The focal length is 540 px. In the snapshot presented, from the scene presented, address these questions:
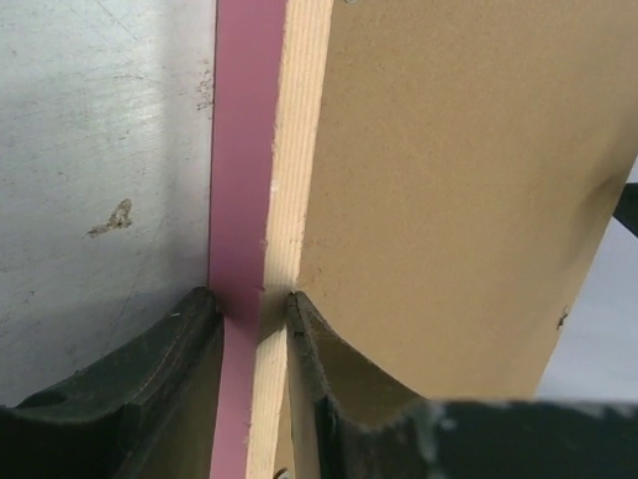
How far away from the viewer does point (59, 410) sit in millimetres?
64

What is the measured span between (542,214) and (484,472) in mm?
298

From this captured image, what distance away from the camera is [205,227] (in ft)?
0.454

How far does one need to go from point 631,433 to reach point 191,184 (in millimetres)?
111

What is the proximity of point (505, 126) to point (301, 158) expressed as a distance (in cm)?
13.1

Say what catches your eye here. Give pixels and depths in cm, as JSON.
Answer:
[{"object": "board", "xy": [464, 159], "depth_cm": 21.4}]

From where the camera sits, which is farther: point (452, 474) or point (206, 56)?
point (206, 56)

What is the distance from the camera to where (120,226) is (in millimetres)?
116

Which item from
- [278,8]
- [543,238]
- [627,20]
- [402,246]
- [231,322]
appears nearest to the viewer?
[278,8]

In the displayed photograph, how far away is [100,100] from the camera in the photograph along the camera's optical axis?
0.101m

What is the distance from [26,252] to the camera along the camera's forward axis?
100 mm

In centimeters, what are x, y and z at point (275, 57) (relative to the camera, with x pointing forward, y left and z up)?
(11.3, 0.9, 3.9)

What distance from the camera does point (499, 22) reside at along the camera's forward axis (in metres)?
0.194

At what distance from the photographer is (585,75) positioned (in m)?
0.271

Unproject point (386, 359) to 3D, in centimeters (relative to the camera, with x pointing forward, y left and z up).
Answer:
(23.7, -2.9, -5.2)

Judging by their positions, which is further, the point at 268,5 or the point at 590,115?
the point at 590,115

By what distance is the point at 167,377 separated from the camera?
0.084 metres

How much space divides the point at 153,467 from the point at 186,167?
74 mm
